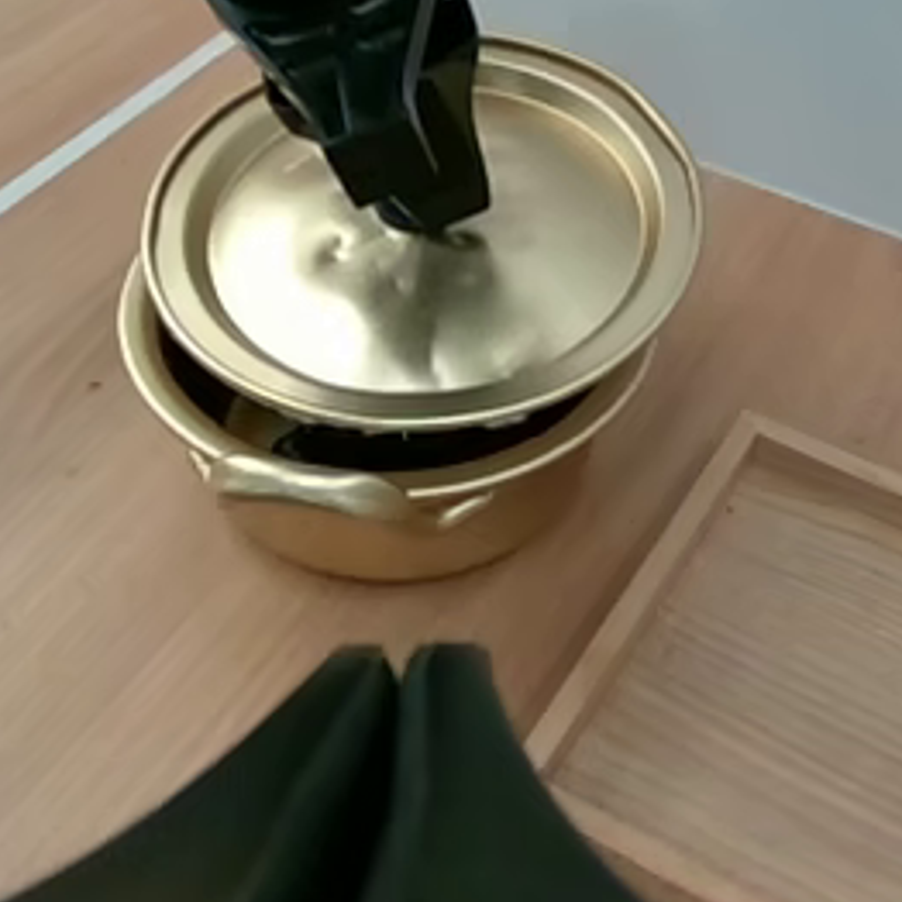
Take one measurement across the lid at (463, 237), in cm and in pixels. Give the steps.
Physical span ≈ 16.5 cm
Opposite edges: (157, 304), (698, 186)
Apparent span = sqrt((698 - 157)^2 + (304 - 186)^2) = 554 px
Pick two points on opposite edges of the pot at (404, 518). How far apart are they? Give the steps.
Physical span ≈ 13.1 cm
Opposite edges: (149, 404), (580, 477)
Apparent span = sqrt((580 - 149)^2 + (477 - 404)^2) = 437 px
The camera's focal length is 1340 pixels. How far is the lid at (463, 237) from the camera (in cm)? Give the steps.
Distance from the camera = focal length * physical span / apparent span = 1340 * 16.5 / 554 = 39.9 cm
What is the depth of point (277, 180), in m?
0.415
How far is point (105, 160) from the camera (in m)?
0.574
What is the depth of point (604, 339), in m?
0.374
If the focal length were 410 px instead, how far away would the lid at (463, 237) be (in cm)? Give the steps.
Distance from the camera = focal length * physical span / apparent span = 410 * 16.5 / 554 = 12.2 cm
